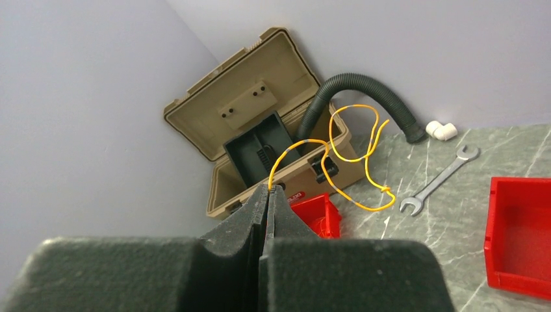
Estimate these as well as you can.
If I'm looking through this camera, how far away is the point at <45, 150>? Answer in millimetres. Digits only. 652
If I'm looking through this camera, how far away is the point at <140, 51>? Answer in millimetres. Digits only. 808
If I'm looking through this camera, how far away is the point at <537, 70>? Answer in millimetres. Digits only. 533
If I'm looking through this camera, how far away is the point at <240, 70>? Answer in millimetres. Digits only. 806
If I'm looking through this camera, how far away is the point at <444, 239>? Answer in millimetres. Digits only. 552
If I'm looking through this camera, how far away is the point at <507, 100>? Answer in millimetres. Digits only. 601
